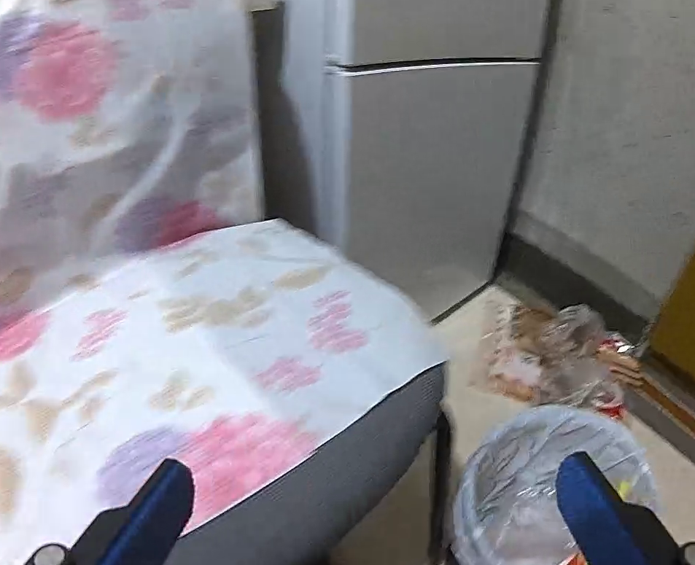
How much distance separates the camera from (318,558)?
251mm

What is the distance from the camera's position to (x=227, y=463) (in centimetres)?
27.0

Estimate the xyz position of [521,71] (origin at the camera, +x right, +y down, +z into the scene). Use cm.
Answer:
(32.2, -41.5, 75.2)

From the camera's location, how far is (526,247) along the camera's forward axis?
1.101 m

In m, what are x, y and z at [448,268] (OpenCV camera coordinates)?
(0.216, -0.032, 0.948)

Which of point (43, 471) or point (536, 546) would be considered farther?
point (536, 546)

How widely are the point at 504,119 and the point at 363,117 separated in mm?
373

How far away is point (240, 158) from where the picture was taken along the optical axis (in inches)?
20.00

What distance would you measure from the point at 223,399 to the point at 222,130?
1.017ft

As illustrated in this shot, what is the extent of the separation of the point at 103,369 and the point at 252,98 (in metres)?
0.330

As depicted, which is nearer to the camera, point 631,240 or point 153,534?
point 153,534

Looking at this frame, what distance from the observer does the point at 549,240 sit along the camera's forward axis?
1.036 m

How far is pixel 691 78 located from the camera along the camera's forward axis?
60.6 cm

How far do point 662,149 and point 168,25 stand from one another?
34.57 inches

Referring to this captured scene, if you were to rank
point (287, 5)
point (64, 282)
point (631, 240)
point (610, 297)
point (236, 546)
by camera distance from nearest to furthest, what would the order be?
point (236, 546) < point (64, 282) < point (287, 5) < point (631, 240) < point (610, 297)

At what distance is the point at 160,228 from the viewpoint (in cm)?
50.1

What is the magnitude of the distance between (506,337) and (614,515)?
91.8 cm

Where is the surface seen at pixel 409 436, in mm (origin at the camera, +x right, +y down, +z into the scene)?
(43, 106, 298)

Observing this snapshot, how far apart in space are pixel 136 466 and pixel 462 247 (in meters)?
0.809

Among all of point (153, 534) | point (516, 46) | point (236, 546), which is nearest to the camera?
point (153, 534)

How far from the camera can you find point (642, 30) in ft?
2.099

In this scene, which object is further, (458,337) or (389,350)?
(458,337)

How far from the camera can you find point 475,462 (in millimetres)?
470
